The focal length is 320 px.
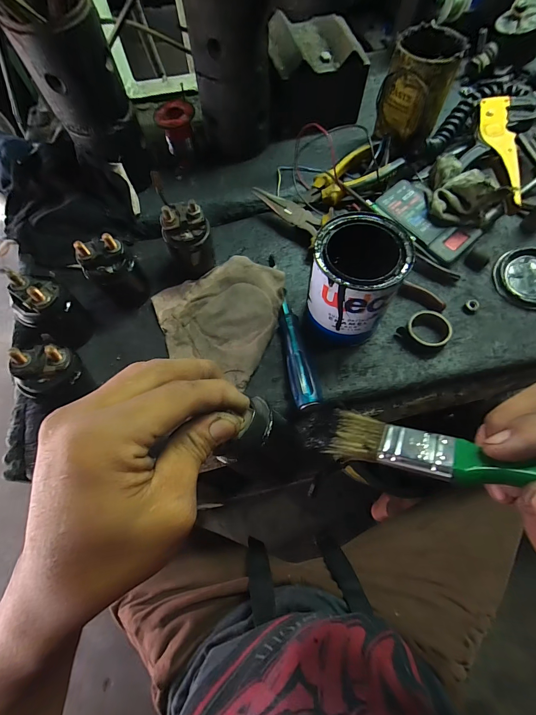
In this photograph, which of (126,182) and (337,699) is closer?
(337,699)

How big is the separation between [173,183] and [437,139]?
0.356 m

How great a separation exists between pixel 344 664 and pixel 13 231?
0.587 m

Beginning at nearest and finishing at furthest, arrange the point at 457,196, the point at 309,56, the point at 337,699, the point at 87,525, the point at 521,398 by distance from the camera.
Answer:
the point at 87,525 → the point at 521,398 → the point at 337,699 → the point at 457,196 → the point at 309,56

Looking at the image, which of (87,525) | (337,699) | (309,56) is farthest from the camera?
(309,56)

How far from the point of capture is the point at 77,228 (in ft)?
1.281

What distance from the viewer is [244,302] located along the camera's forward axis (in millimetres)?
343

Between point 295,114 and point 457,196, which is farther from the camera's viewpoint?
point 295,114

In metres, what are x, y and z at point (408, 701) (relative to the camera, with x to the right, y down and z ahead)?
(0.124, 0.305, 0.282)

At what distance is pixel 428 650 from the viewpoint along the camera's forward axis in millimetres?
400

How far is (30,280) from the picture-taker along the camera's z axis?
290 millimetres

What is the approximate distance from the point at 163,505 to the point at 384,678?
0.325 metres

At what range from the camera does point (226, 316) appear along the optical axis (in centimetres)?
34.5

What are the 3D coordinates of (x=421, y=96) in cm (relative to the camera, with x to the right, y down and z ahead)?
(17.6, -29.8, 36.3)

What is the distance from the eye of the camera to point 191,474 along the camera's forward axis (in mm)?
162

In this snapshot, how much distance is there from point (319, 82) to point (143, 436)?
19.41 inches

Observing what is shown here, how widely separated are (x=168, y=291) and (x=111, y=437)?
10.79 inches

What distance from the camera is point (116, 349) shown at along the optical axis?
0.352 m

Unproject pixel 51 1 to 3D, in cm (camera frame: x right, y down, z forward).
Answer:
(-17.4, -28.5, 25.5)

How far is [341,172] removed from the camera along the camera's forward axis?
0.418 meters

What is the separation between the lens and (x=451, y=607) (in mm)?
441

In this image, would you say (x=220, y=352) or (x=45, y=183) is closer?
(x=220, y=352)

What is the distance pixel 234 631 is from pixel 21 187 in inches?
24.33
